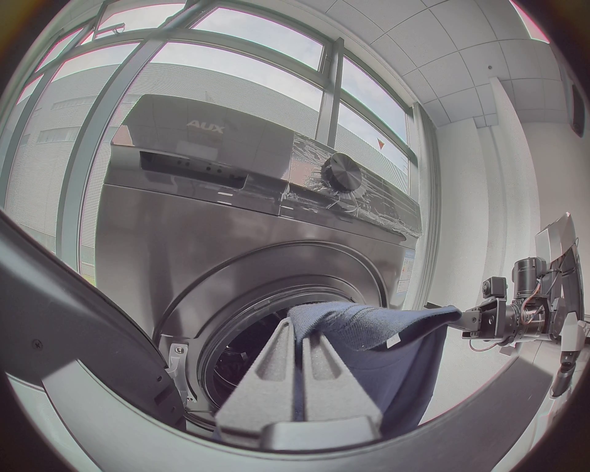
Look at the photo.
The 3D distance between the surface at (227, 168) and the surface at (289, 300) comes to 17.6 cm.
Measured from the camera, the surface at (302, 233) is 20.1 cm away.
The vector from the surface at (434, 215) to the surface at (171, 143) has a length of 240.0 cm.
Relative to the camera, the surface at (227, 168) sits at a depth of 15.1 cm.
The distance between the lens and the surface at (171, 143) is 12.2 cm.
The camera is separated from the surface at (410, 262) by 33.8 cm.
A string stretched from the surface at (302, 233) to the surface at (410, 262) would measure 31.6 cm.
